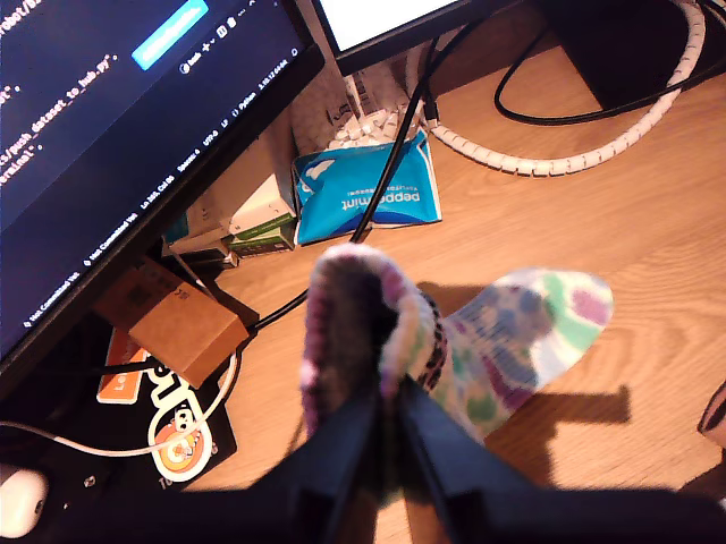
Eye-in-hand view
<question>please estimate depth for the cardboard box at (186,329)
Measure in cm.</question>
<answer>35.9</answer>
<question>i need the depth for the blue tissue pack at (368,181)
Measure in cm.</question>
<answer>39.4</answer>
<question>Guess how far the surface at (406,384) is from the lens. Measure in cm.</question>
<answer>12.1</answer>
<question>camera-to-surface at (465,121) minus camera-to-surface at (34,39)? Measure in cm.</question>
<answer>21.9</answer>
